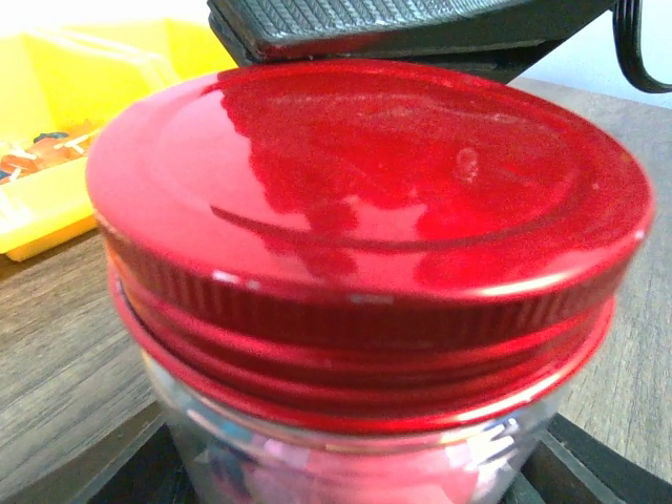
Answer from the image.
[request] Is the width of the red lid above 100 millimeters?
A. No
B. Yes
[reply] A. No
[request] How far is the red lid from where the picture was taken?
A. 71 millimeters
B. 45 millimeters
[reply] B. 45 millimeters
